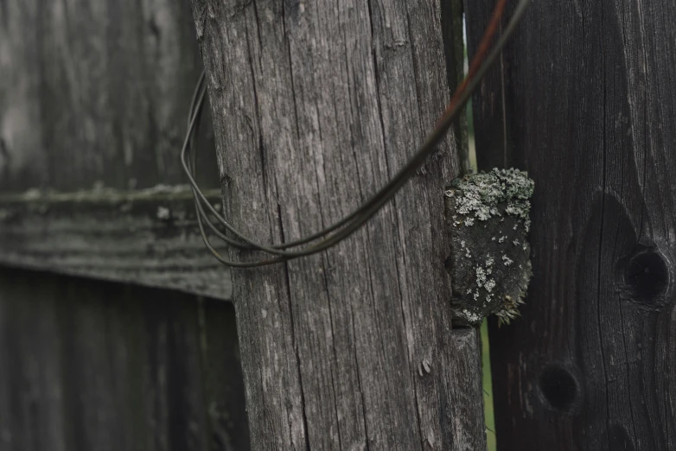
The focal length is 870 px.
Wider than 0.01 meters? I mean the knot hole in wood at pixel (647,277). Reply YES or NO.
YES.

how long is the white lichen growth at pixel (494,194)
It's about 0.04 meters long.

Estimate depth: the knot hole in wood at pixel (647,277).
Close to 0.39 meters.

